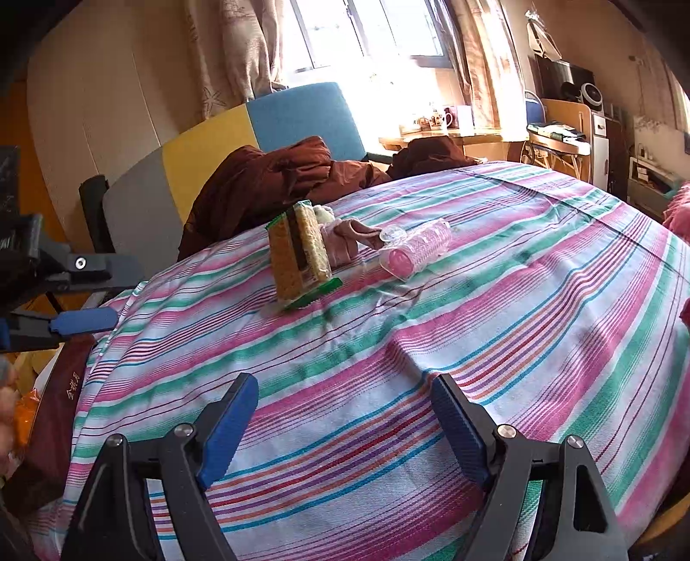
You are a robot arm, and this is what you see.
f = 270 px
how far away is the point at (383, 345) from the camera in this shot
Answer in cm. Roughly 16.4 cm
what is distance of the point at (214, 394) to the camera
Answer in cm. Roughly 16.2 cm
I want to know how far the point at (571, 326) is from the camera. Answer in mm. Roughly 123 mm
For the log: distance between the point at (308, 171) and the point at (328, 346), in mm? Roughly 324 mm
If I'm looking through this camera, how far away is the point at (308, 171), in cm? Roughly 38.9 cm
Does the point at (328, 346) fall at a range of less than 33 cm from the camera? Yes
